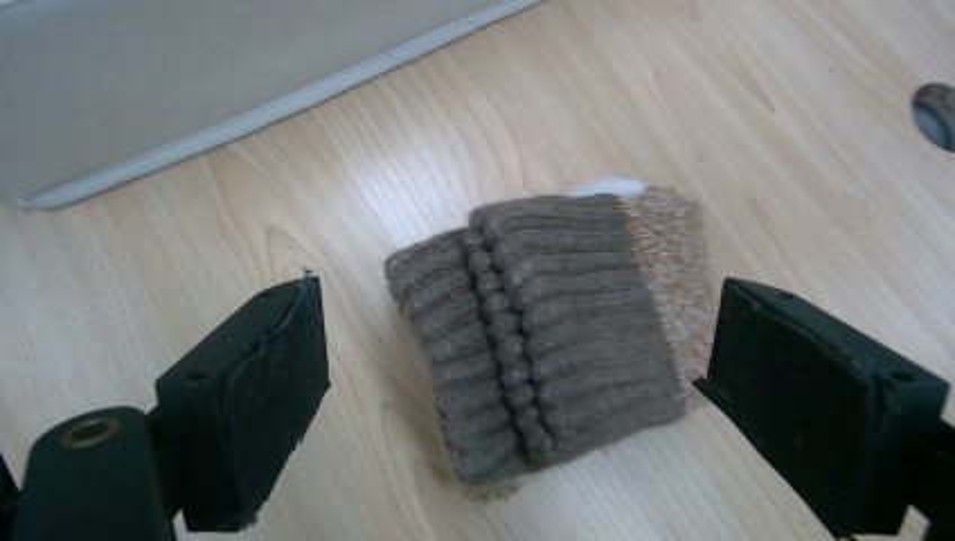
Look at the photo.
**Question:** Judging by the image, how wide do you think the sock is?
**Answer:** ~8 cm.

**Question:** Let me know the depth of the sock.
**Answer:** ~15 cm.

